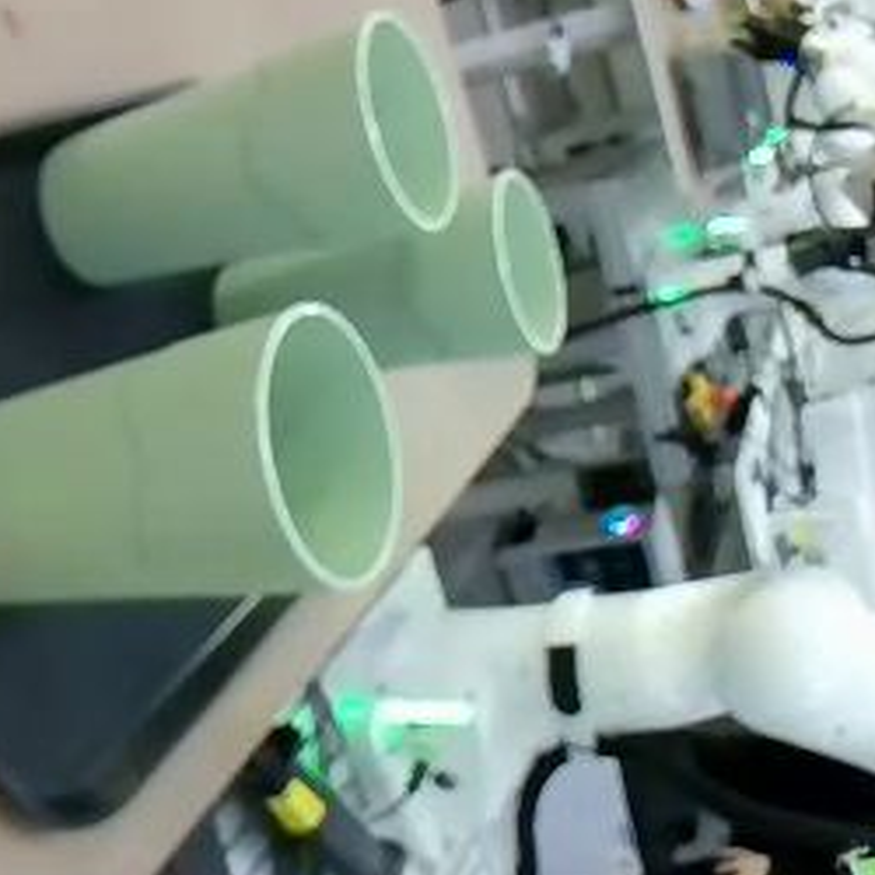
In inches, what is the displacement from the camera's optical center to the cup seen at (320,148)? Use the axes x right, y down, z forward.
-1.1, -4.3, 17.9
